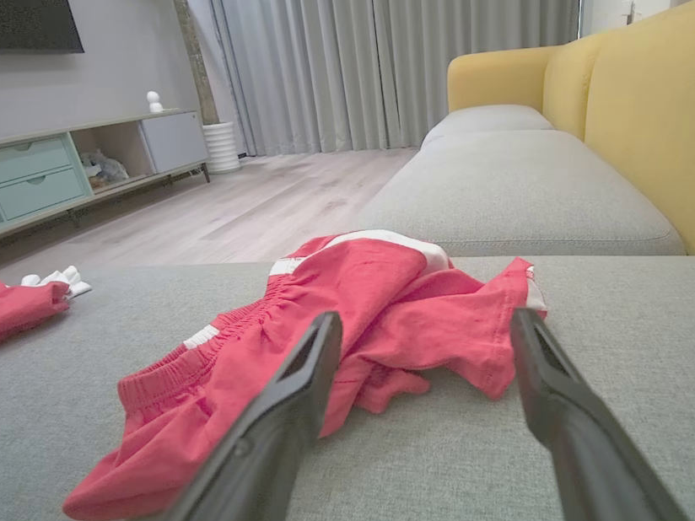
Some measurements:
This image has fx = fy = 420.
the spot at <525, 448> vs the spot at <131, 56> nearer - The spot at <525, 448>
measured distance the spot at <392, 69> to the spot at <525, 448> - 3.7 m
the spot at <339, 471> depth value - 0.2 m
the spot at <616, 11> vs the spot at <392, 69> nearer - The spot at <616, 11>
